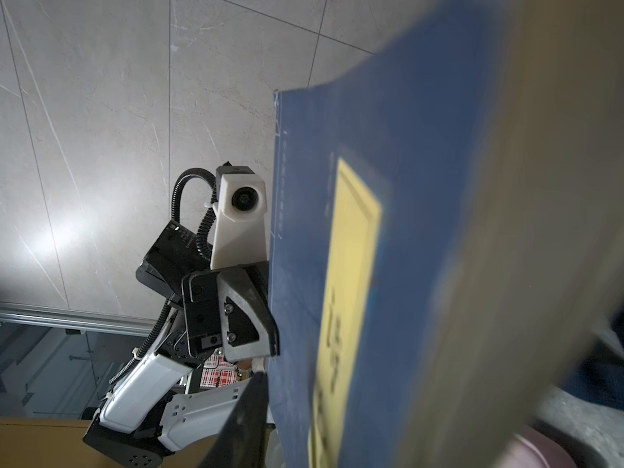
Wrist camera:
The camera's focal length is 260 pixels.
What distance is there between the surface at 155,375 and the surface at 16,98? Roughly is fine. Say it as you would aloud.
Fifty-three centimetres.
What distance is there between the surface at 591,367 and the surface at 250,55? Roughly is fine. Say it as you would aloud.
Fifty-seven centimetres.
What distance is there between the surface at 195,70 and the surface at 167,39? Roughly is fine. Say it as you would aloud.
Six centimetres.
